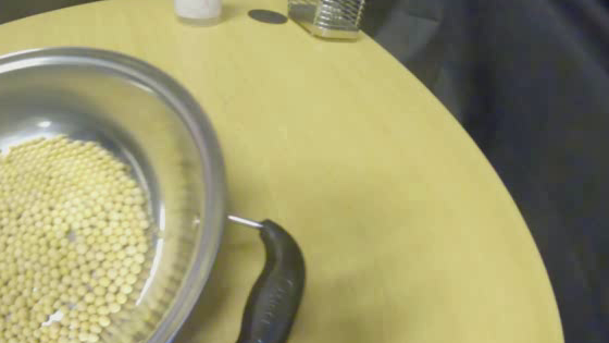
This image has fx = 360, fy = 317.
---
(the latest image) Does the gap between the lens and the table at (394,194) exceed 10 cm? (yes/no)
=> Yes.
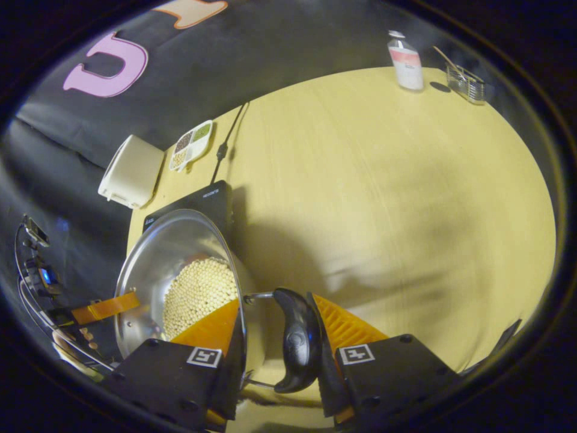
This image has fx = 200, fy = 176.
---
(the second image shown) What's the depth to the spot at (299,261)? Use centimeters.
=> 25.8
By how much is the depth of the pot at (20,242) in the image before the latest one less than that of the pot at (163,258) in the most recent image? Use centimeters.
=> 7.9
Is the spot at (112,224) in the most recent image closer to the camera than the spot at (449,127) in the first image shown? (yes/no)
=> No.
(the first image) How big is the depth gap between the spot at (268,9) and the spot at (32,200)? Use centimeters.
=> 32.2
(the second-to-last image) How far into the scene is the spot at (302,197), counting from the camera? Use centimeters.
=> 25.9
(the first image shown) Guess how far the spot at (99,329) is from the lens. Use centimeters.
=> 14.7
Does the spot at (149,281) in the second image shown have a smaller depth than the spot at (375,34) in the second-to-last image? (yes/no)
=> Yes.
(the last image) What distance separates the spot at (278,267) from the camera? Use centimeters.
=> 26.7
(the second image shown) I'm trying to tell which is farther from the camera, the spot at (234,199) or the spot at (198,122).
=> spot at (198,122)
